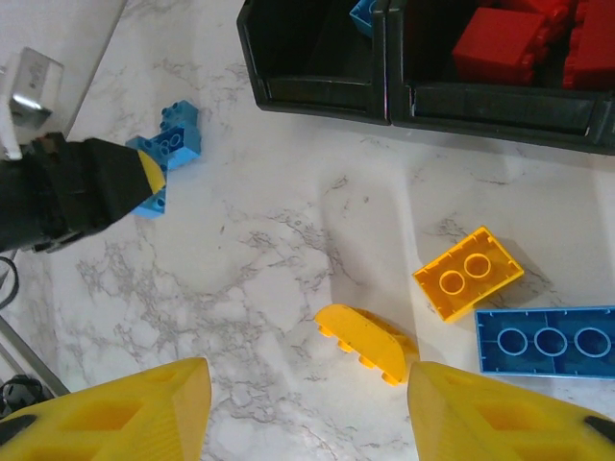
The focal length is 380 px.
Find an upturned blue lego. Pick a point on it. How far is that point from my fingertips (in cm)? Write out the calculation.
Where the fingertips would meet: pixel (309, 379), depth ≈ 9.3 cm
Upturned blue lego: pixel (543, 340), depth ≈ 18.0 cm
Ahead = object depth - fingertip depth = 18.0 - 9.3 = 8.7 cm
Right of the fingertips ≈ 11.3 cm
Down from the fingertips ≈ 1.5 cm
Straight-line distance = √(ahead² + right² + down²) = √(8.7² + 11.3² + 1.5²) = 14.3 cm
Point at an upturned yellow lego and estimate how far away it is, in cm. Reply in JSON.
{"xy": [469, 271], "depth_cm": 20.4}
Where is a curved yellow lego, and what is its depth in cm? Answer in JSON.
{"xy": [366, 340], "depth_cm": 21.1}
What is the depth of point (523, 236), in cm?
21.3
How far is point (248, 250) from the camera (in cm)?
31.4
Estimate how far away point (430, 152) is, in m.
0.255
